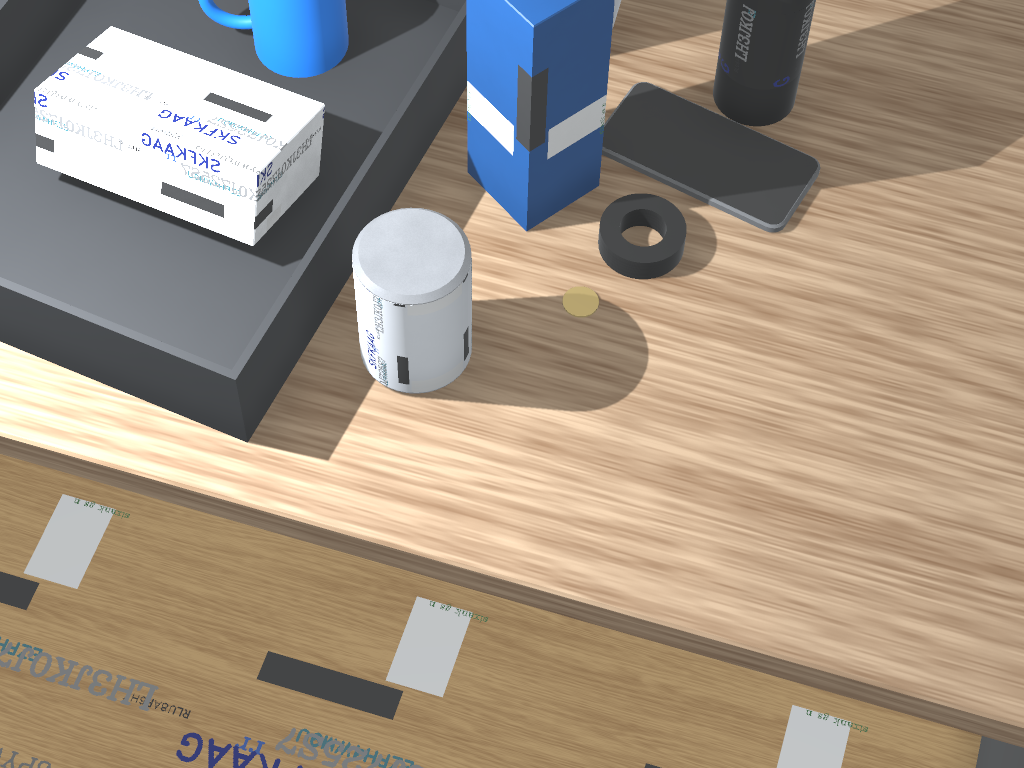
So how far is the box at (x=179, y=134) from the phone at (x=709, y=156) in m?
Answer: 0.37
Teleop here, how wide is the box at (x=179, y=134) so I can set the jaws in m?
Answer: 0.11
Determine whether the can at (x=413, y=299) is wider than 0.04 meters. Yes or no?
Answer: Yes.
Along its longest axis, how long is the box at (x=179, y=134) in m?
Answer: 0.19
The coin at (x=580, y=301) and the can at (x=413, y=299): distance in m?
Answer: 0.17
